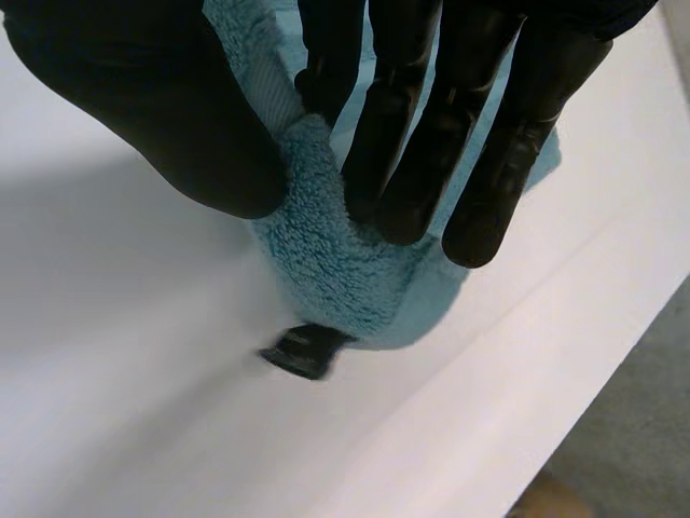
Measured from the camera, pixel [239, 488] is 22.5 cm away.
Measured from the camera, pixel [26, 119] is 18.1 cm away.
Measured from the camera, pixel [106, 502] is 19.3 cm away.
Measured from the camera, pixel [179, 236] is 21.4 cm away.
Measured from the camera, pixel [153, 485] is 20.4 cm away.
